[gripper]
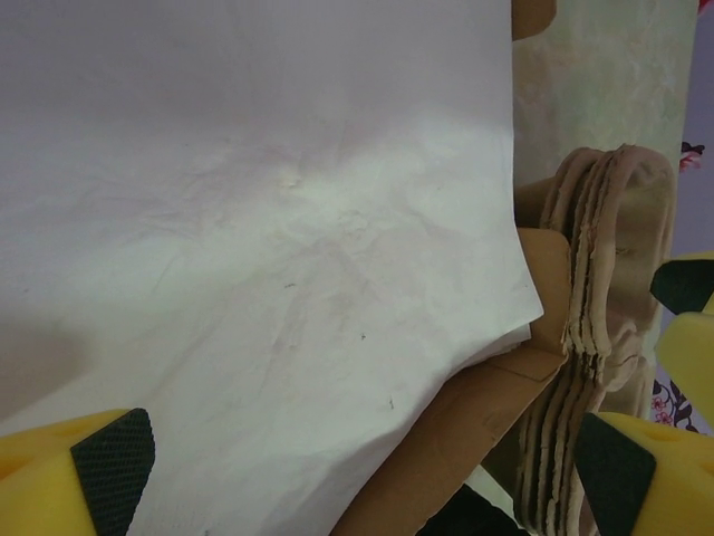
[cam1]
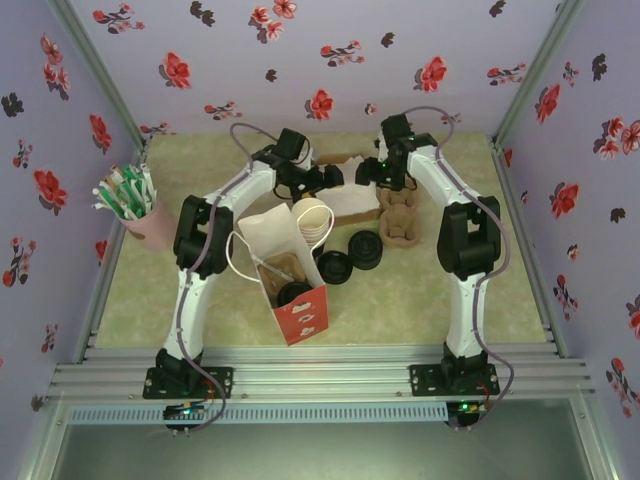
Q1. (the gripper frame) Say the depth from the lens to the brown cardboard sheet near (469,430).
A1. 0.184 m

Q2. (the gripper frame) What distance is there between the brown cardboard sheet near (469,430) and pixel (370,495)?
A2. 0.049 m

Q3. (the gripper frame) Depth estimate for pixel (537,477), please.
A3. 0.220 m

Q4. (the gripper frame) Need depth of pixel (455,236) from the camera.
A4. 0.176 m

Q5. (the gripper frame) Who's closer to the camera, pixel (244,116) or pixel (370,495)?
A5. pixel (244,116)

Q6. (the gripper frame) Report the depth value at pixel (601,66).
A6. 0.315 m

